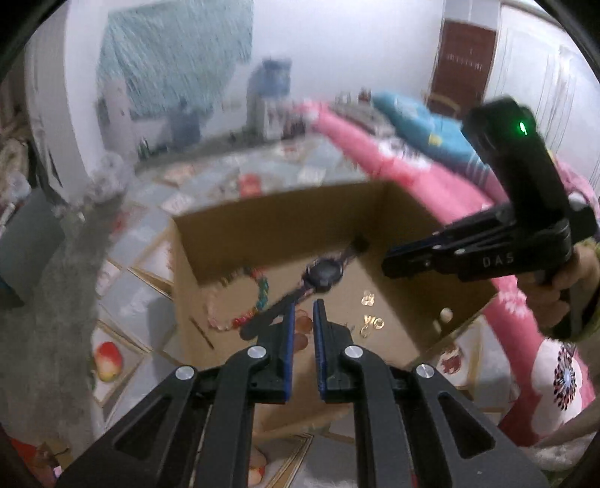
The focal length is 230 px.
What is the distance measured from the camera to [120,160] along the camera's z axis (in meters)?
1.19

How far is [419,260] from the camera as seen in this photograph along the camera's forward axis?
0.502 feet

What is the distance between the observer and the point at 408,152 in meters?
0.60

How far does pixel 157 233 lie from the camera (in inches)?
13.27

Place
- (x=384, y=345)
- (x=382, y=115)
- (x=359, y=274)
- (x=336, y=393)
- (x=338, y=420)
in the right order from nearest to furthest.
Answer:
(x=336, y=393), (x=338, y=420), (x=384, y=345), (x=359, y=274), (x=382, y=115)

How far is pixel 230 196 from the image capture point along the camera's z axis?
42.0cm

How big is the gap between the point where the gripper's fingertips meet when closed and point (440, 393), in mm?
90

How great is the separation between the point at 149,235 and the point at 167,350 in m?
0.21

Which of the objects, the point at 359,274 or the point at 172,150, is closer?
the point at 359,274

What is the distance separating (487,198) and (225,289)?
708mm

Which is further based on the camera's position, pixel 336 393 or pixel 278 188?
pixel 278 188

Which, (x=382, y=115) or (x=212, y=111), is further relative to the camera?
(x=212, y=111)

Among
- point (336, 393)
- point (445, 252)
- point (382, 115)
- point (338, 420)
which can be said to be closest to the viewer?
point (336, 393)

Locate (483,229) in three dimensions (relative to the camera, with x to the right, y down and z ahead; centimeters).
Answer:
(14.7, -1.9, 14.2)

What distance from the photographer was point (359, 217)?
0.32m

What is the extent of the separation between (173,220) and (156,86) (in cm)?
187.0

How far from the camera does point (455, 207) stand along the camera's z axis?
0.39m

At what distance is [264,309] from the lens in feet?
0.87

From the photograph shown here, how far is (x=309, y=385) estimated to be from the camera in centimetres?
21.7

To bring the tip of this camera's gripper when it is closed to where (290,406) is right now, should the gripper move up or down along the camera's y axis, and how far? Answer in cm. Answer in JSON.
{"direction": "down", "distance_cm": 12.2}

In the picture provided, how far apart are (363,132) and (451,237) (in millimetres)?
607

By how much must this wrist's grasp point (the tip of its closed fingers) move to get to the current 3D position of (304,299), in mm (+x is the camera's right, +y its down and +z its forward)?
(6, 22, 153)

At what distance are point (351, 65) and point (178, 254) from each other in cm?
239.7

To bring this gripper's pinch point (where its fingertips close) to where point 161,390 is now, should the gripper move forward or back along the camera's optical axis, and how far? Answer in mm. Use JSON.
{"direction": "back", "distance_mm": 77}

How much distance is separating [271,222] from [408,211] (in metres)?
0.18

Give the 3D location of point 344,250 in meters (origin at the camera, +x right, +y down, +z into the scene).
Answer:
(0.066, -0.005, 0.338)

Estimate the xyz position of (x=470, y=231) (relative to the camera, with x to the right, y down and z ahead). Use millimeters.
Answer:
(139, -18, 150)
